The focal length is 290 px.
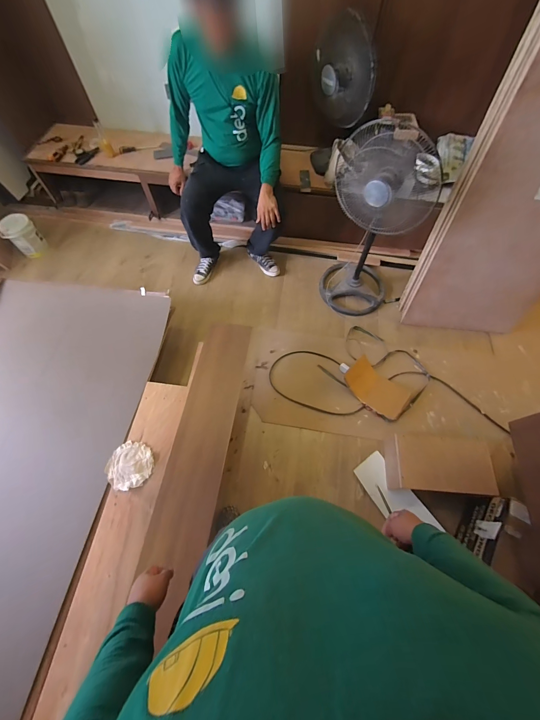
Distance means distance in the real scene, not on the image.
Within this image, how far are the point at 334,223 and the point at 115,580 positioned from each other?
6.331 ft

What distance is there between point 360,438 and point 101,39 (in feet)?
8.694

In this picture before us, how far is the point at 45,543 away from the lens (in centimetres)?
156.0

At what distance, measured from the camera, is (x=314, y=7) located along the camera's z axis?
1.254m

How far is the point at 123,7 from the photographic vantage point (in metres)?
1.532

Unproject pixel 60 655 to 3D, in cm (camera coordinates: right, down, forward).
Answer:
(-65.2, 91.9, 90.0)

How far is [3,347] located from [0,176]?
3.909ft

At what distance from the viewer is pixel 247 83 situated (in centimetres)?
121.7

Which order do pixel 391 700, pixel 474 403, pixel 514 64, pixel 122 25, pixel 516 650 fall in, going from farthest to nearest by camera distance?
1. pixel 122 25
2. pixel 474 403
3. pixel 514 64
4. pixel 516 650
5. pixel 391 700

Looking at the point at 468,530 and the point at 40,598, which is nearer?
the point at 468,530

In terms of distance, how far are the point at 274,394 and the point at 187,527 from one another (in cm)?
71.1

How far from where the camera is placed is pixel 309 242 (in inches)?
70.41

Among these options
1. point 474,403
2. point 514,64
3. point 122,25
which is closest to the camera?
point 514,64

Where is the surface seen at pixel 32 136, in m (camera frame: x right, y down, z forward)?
(-1.400, -1.314, 1.702)

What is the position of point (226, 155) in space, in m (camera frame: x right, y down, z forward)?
(-0.218, -1.022, 1.448)

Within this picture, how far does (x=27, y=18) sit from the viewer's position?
1.368 m

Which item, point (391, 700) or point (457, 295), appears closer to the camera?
point (391, 700)

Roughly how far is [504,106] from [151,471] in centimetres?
180.8

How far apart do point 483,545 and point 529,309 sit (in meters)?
1.170

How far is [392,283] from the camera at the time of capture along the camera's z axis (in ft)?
5.747

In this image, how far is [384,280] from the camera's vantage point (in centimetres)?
178.5

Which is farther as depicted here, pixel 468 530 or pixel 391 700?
pixel 468 530

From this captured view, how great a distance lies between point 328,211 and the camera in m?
1.642
